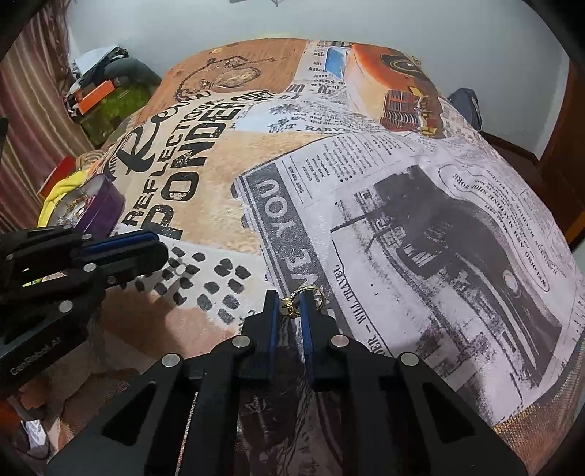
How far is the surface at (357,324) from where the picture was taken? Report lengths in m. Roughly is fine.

0.11 m

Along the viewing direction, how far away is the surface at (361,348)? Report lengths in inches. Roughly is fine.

3 in

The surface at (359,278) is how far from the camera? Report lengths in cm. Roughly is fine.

12 cm

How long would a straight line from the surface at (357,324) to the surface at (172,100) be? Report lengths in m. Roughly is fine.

0.59 m

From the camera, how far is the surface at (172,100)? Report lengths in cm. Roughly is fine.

42 cm

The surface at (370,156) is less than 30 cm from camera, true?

Yes

